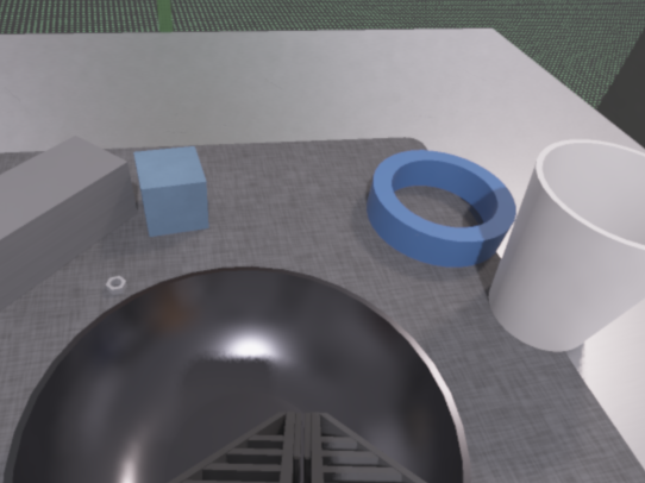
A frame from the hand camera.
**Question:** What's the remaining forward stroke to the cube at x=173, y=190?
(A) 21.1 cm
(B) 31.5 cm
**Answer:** (A) 21.1 cm

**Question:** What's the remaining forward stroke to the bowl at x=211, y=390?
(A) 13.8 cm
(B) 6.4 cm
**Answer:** (A) 13.8 cm

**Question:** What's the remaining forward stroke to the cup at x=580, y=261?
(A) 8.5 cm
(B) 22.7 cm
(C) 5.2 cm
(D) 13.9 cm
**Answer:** (D) 13.9 cm

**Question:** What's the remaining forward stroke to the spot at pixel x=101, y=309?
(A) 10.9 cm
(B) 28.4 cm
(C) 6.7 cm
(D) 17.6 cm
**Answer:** (D) 17.6 cm

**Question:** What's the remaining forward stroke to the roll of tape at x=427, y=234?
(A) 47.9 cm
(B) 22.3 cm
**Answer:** (B) 22.3 cm

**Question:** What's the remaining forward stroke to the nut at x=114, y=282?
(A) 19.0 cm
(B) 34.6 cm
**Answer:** (A) 19.0 cm

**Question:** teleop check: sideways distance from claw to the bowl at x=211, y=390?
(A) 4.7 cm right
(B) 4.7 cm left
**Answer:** (B) 4.7 cm left

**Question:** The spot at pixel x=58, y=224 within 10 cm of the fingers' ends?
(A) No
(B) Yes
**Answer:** (A) No

